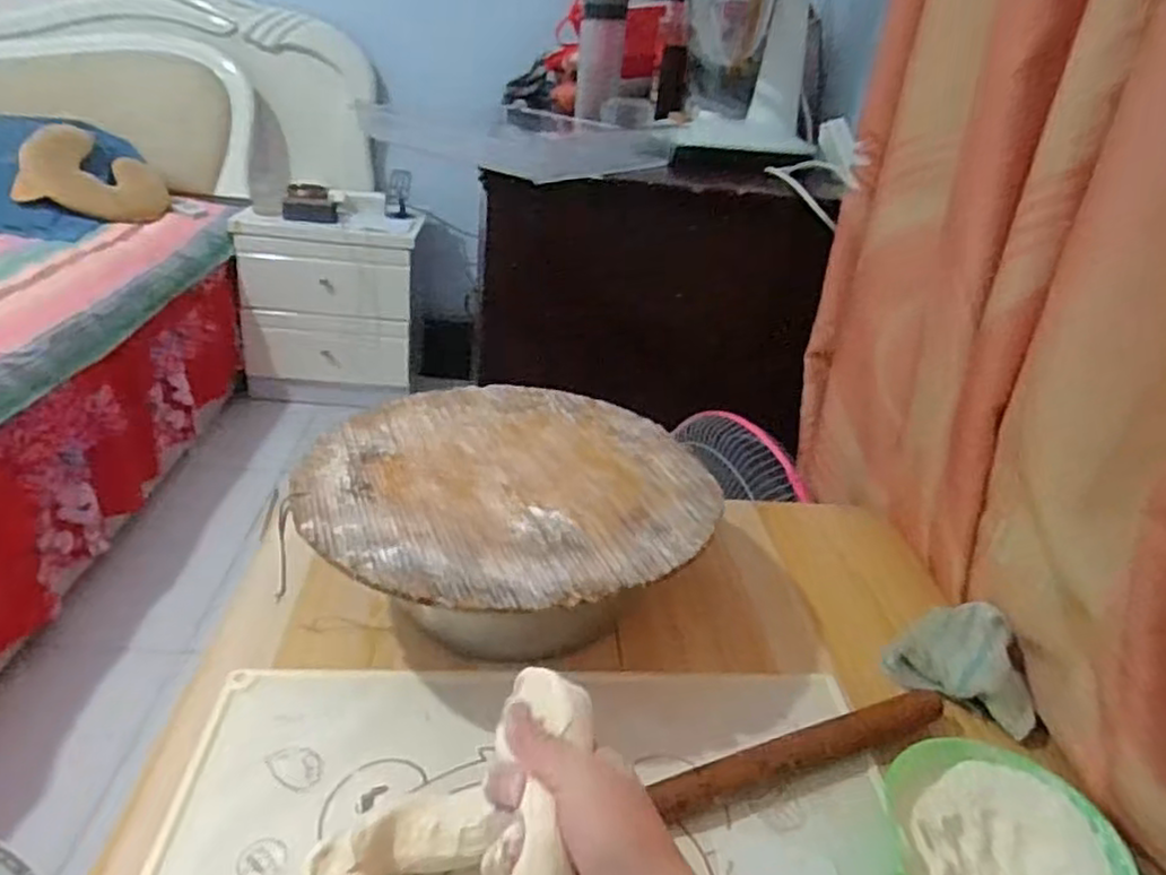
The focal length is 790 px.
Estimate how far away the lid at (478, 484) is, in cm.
70.5
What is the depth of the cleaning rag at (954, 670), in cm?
70.0
